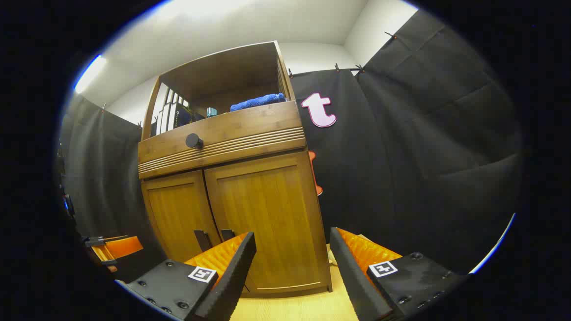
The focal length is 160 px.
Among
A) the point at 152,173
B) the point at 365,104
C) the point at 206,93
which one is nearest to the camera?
the point at 152,173

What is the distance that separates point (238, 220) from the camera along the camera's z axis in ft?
1.185

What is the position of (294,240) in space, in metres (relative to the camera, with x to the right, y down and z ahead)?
(0.022, 0.235, 0.358)

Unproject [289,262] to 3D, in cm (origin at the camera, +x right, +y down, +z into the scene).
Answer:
(0.9, 31.9, 35.0)

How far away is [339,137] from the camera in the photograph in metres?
0.935

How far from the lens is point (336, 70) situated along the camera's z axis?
102.7cm

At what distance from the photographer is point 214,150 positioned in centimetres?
37.7

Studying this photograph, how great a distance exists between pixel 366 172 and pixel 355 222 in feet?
1.211

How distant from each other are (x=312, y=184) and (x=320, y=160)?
1.888 feet

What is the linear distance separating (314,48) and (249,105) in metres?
1.311

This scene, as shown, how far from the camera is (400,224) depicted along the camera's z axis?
74.6 cm

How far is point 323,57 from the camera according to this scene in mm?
1117

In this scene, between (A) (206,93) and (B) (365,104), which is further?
(B) (365,104)

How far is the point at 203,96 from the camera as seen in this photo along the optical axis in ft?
2.503

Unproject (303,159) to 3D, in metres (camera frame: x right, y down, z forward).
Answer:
(0.045, -0.003, 0.382)

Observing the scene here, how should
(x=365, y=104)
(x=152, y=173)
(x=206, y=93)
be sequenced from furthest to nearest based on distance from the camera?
1. (x=365, y=104)
2. (x=206, y=93)
3. (x=152, y=173)

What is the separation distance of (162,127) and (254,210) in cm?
46.3

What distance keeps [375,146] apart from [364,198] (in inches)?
15.09

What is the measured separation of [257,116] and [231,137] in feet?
0.308

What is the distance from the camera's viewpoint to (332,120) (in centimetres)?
95.2

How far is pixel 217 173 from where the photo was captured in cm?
37.3

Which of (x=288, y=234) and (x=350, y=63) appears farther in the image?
(x=350, y=63)

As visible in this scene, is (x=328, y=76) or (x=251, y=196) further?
(x=328, y=76)
